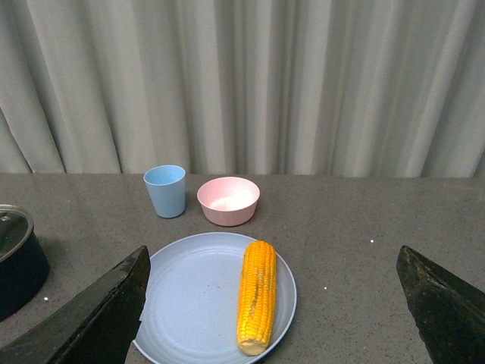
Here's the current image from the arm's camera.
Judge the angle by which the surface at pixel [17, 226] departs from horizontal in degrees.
59

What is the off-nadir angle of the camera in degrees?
61

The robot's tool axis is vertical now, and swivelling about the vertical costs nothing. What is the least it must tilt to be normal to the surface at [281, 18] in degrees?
85

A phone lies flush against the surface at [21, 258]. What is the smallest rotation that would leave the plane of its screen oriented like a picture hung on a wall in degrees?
5

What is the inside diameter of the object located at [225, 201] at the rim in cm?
12

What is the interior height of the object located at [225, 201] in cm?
4

